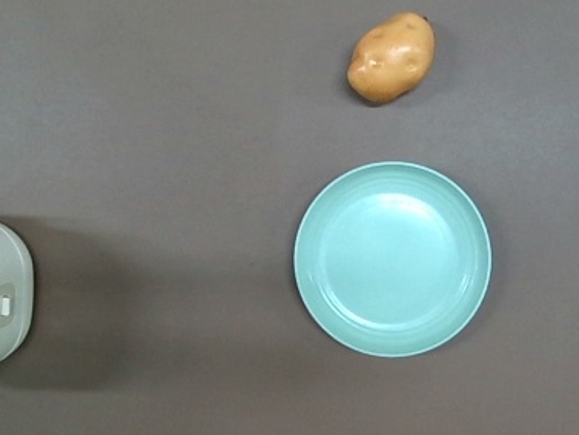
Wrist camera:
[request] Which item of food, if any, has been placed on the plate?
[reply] None; the plate is empty
[request] Point (381, 229) is less than 26 centimeters from camera, true? (Y/N)
[reply] N
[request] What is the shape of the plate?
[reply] Round
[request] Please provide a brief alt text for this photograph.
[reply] A potato and an empty turquoise plate rest on a plain grey surface, with part of a pale object at the left edge.
